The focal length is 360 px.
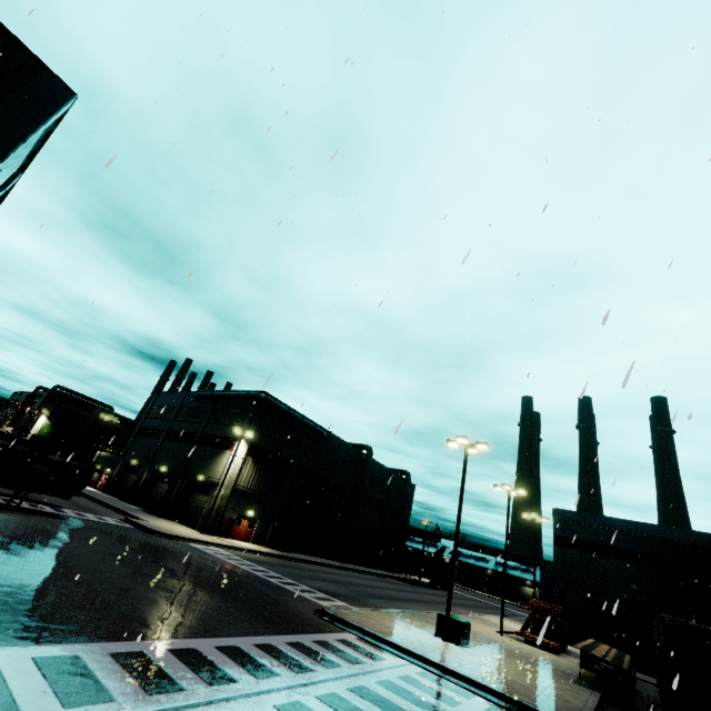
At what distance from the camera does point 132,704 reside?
241 inches

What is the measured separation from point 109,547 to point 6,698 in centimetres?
1474

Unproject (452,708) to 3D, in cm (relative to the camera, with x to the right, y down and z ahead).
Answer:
(276, 1001, 1009)

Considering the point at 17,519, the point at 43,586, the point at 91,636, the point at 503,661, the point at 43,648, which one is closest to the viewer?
the point at 43,648

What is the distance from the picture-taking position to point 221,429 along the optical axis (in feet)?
133

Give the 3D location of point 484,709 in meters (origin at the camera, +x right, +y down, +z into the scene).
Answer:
(3.91, 10.68, 10.73)

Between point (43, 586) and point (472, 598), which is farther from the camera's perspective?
point (472, 598)

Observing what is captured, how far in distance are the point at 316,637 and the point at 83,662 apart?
830 cm

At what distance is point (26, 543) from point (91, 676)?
1103 cm

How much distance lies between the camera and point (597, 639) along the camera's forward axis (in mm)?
29594

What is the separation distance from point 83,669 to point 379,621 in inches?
560

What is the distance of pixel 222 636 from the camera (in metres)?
10.4

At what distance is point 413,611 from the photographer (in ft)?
77.3

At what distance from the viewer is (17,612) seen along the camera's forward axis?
26.9 feet

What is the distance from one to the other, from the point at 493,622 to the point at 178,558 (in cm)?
2700

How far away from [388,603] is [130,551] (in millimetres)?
17817

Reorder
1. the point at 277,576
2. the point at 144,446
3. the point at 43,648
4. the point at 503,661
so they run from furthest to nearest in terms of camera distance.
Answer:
the point at 144,446
the point at 277,576
the point at 503,661
the point at 43,648

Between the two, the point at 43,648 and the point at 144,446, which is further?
the point at 144,446

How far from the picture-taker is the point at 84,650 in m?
7.43

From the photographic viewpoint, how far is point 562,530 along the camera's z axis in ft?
113

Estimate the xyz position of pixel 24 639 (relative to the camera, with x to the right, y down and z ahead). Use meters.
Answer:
(-6.68, 5.74, 7.18)

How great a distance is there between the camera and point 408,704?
372 inches

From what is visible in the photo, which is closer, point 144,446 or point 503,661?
point 503,661
